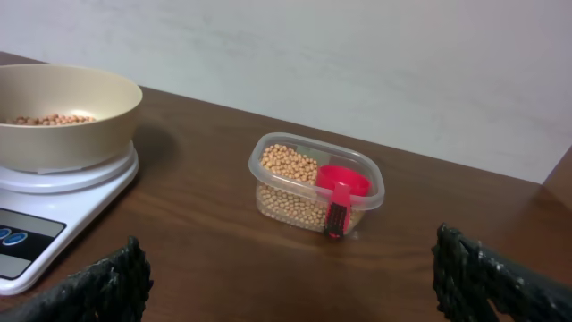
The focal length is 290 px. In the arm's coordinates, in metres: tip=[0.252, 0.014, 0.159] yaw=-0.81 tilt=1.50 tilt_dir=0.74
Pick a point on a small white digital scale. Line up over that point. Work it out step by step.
Small white digital scale: pixel (52, 202)
Where the gripper would land: below the picture
Error right in the picture ≈ -0.198 m
Error up in the picture ≈ 0.156 m
Picture right, in the arm's axes = (cos(yaw), sin(yaw)) = (cos(-0.81), sin(-0.81)) = (0.689, -0.724)
Picture up, in the arm's axes = (-sin(yaw), cos(yaw)) = (0.724, 0.689)
Move = error right × picture right + error up × picture up = -0.198 × (0.689, -0.724) + 0.156 × (0.724, 0.689) = (-0.023, 0.251) m
Target = tip + move = (0.252, 0.014) + (-0.023, 0.251) = (0.229, 0.265) m
Length of the move = √((-0.023)² + 0.251²) = 0.252 m
Lined up already (within 0.02 m)? 0.252 ≥ 0.02, so no
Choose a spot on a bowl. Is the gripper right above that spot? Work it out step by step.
Bowl: pixel (45, 89)
Where the gripper would land: below the picture
Error right in the picture ≈ -0.280 m
Error up in the picture ≈ 0.277 m
Picture right, in the arm's axes = (cos(yaw), sin(yaw)) = (cos(-0.81), sin(-0.81)) = (0.689, -0.724)
Picture up, in the arm's axes = (-sin(yaw), cos(yaw)) = (0.724, 0.689)
Move = error right × picture right + error up × picture up = -0.280 × (0.689, -0.724) + 0.277 × (0.724, 0.689) = (0.008, 0.394) m
Target = tip + move = (0.252, 0.014) + (0.008, 0.394) = (0.260, 0.408) m
Length of the move = √(0.008² + 0.394²) = 0.394 m
Lined up (within 0.02 m)? 0.394 ≥ 0.02, so no
